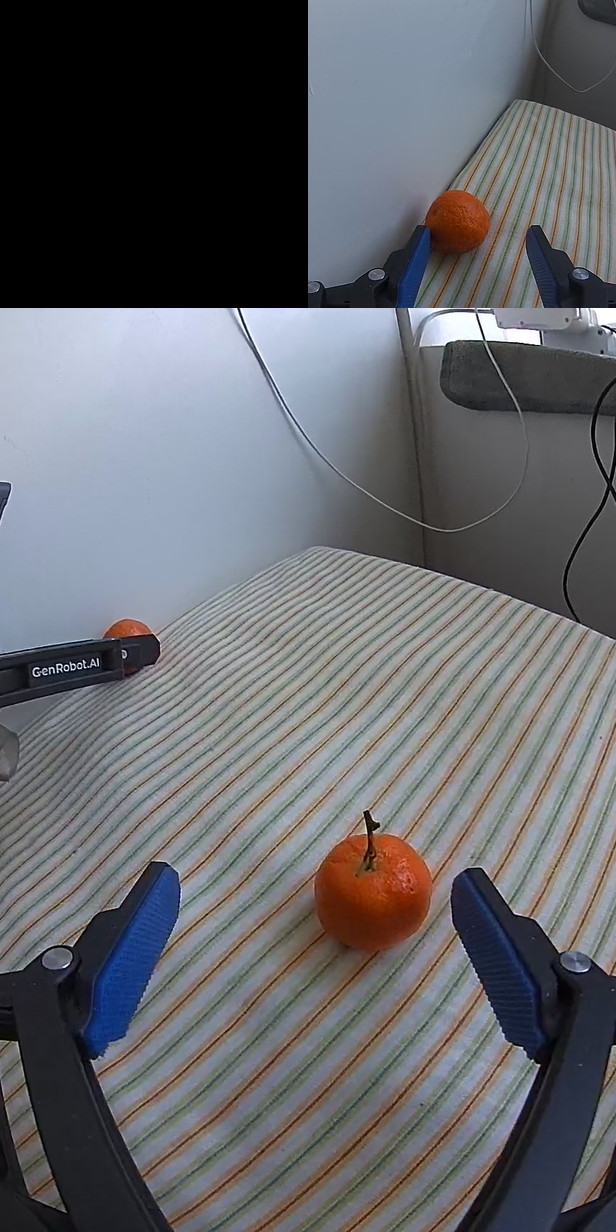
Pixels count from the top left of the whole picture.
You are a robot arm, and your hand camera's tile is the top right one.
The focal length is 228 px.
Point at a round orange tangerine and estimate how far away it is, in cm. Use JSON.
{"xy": [458, 221], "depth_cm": 12.0}
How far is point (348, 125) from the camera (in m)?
0.065
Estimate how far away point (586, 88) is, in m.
0.383
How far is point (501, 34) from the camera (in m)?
0.164
